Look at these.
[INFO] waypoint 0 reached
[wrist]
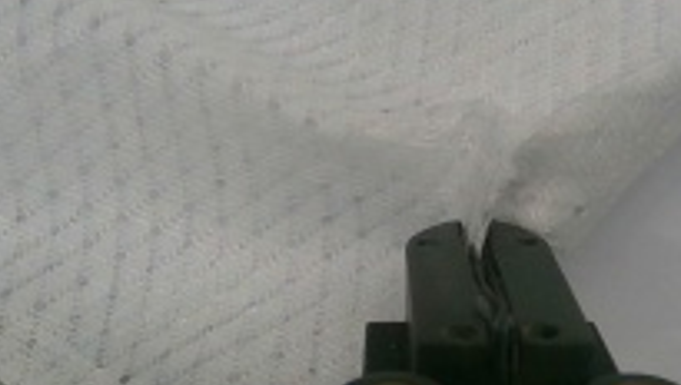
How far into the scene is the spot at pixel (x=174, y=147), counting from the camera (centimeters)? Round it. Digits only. 14
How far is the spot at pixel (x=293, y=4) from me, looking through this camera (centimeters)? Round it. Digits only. 16
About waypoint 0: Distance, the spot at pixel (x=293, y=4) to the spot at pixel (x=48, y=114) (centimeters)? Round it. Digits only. 6
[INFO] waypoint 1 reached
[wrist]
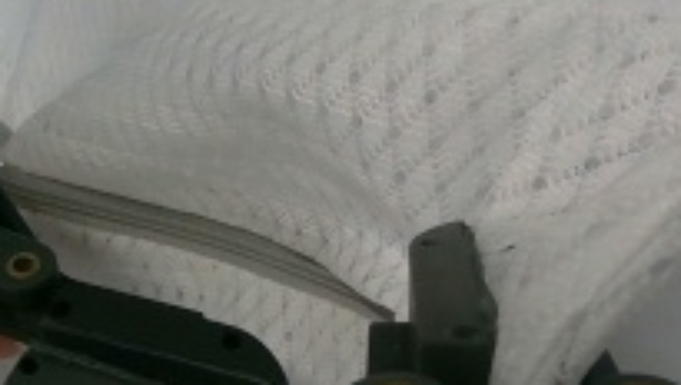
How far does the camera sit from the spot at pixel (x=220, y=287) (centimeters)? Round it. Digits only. 17
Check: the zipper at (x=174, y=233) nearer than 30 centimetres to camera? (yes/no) yes
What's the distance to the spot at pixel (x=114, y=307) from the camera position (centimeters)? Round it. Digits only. 11
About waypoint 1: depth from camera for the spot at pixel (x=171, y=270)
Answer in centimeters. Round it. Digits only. 18
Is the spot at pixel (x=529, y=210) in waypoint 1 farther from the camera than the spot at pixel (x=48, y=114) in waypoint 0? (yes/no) no
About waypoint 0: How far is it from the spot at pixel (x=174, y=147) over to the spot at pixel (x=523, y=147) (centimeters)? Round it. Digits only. 6
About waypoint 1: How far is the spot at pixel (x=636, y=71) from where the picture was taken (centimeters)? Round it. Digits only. 10
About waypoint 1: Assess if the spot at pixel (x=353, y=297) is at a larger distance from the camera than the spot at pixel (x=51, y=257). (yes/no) yes
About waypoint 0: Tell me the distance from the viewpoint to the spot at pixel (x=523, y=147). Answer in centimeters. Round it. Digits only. 12
